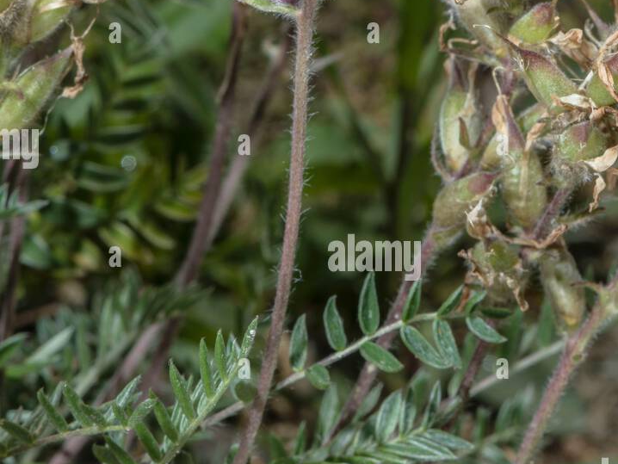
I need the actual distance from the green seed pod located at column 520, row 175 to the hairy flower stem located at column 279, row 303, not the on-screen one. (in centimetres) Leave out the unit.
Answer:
3.7
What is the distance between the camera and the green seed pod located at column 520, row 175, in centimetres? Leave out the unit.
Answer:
26.8
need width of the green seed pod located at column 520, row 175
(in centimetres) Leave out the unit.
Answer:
0.6
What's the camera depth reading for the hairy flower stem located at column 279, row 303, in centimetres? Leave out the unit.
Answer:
26.1
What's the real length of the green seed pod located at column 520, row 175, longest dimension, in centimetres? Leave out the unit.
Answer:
1.8
